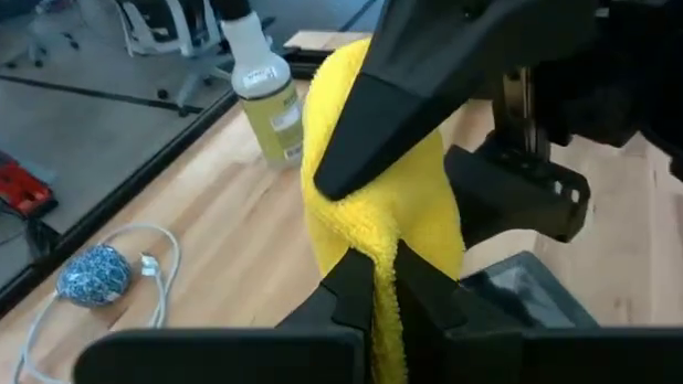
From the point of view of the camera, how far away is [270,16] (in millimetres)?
3227

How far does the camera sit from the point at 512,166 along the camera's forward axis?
0.18m

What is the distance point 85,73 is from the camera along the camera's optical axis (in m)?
3.18

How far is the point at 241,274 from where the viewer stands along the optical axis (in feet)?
1.28

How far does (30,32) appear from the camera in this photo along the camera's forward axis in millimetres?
3394

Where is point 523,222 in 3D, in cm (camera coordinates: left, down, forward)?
(-8.7, 1.5, 16.9)

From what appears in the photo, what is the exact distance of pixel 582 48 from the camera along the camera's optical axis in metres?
0.10

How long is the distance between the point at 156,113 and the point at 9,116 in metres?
1.34

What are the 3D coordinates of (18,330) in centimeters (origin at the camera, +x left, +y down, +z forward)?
(35.1, 15.1, 38.9)

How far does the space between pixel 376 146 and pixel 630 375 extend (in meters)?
0.07

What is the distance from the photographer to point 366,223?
99mm

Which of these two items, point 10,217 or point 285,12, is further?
point 285,12

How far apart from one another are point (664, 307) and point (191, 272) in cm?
45.3

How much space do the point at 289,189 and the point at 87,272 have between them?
9.38 inches

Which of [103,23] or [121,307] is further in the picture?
[103,23]

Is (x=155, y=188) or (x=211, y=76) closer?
(x=155, y=188)

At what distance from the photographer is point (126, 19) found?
2117mm

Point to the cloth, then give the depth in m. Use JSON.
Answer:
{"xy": [380, 249], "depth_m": 0.093}
